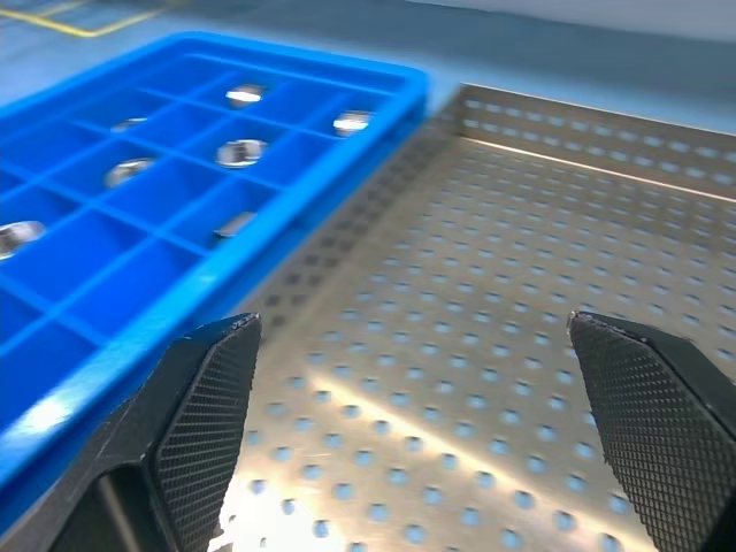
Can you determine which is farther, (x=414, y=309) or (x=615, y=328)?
(x=414, y=309)

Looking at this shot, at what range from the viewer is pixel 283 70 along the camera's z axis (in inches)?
14.55

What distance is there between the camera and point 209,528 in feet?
0.239

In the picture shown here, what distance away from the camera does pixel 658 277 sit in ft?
0.856

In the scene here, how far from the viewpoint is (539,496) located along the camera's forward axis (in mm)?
180

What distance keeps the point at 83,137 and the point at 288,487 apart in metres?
0.309

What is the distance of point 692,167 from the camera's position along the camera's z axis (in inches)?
12.09

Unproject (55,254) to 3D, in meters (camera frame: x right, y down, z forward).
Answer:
(-0.163, -0.011, 0.241)

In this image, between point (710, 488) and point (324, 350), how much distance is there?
18.6 centimetres

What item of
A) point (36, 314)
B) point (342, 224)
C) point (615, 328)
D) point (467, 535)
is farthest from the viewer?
point (342, 224)

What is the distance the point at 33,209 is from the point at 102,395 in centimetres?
18.4

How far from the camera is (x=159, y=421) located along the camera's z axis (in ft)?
0.199

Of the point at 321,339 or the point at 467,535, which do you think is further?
the point at 321,339

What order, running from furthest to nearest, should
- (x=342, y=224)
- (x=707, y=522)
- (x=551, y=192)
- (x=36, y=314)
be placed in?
1. (x=551, y=192)
2. (x=342, y=224)
3. (x=36, y=314)
4. (x=707, y=522)

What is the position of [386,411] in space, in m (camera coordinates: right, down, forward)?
(0.013, 0.064, 0.210)

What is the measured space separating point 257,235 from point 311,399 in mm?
82

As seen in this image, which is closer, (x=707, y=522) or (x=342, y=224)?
(x=707, y=522)

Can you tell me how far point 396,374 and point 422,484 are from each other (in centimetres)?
5.4

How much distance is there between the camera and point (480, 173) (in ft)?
1.121

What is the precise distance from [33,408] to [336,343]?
131mm

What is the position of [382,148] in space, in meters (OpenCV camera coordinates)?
(0.015, -0.084, 0.304)

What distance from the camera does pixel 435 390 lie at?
0.711 feet

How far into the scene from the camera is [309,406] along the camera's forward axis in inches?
8.38
